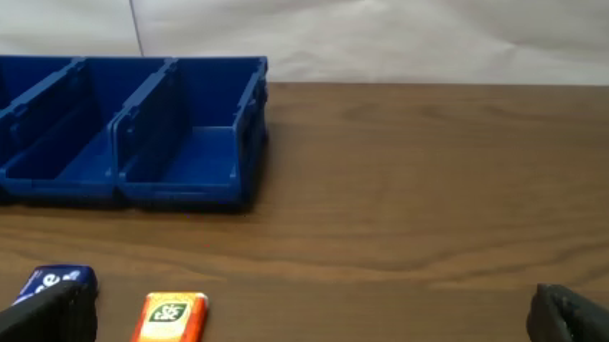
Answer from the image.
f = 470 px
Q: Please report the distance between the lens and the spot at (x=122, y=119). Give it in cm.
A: 36.8 cm
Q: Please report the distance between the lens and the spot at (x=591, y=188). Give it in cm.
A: 40.1 cm
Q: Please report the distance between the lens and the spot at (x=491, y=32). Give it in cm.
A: 54.4 cm
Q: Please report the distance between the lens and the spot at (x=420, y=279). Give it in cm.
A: 32.6 cm
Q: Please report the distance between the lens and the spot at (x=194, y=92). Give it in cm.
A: 48.1 cm
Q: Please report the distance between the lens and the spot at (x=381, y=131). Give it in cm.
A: 49.6 cm
